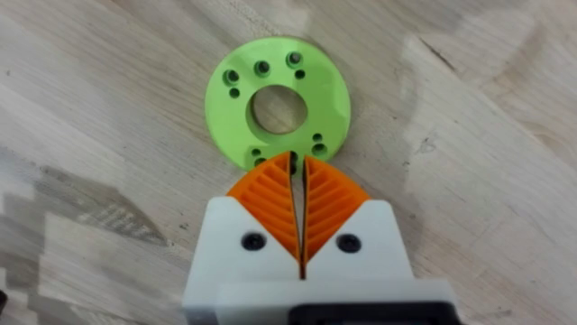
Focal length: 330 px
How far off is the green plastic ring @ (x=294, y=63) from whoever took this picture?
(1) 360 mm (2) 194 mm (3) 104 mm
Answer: 2
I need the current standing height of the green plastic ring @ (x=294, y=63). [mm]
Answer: 19 mm
